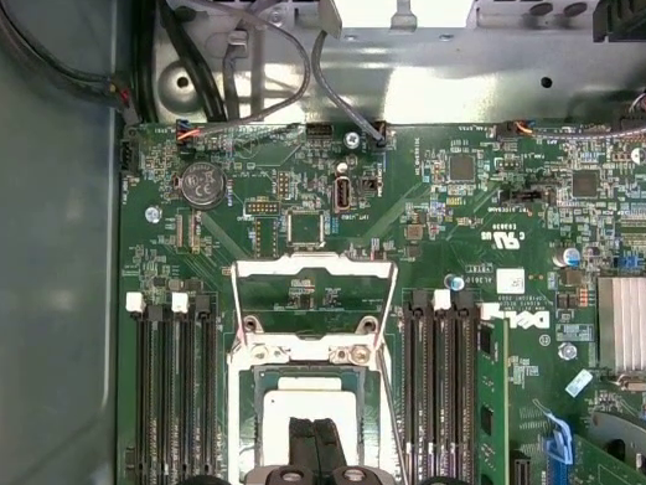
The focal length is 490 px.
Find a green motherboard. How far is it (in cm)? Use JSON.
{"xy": [487, 232], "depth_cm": 23.0}
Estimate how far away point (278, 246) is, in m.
0.232
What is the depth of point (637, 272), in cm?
22.7
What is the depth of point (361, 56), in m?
0.249
